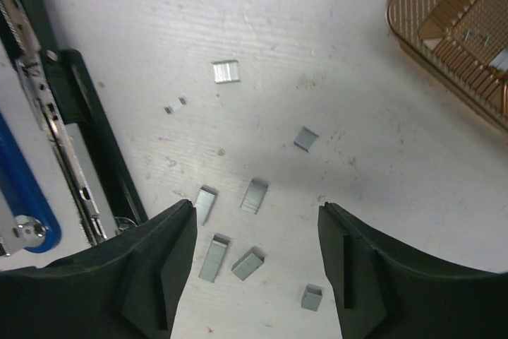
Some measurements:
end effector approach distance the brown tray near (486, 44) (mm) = 91
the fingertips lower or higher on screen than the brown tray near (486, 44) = lower
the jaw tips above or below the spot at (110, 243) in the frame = above
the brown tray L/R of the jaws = right
